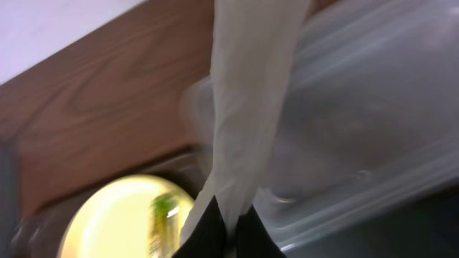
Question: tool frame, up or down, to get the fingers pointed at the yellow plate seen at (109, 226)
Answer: Move the gripper down.

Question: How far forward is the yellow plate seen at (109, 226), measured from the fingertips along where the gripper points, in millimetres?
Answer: Estimated 130 millimetres.

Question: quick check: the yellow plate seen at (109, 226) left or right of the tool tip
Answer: Easy: left.

